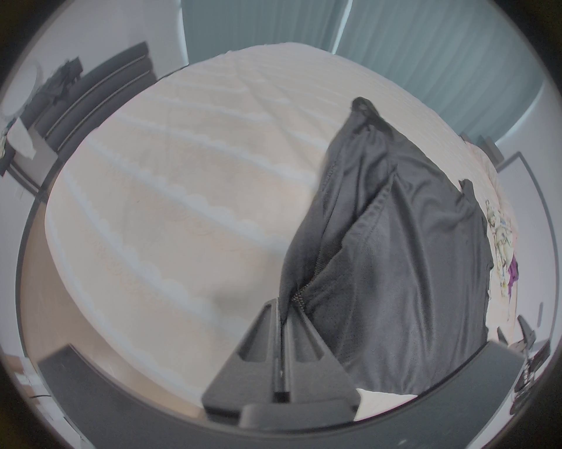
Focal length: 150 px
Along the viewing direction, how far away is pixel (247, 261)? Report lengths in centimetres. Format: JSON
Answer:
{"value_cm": 12.1}
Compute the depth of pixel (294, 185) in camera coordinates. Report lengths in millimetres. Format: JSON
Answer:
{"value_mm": 155}
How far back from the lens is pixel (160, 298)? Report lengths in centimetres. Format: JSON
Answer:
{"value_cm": 9.6}
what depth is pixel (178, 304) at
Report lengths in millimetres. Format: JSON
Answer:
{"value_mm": 98}
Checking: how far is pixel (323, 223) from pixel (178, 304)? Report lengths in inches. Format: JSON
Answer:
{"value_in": 5.5}
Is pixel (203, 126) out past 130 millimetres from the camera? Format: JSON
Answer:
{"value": true}
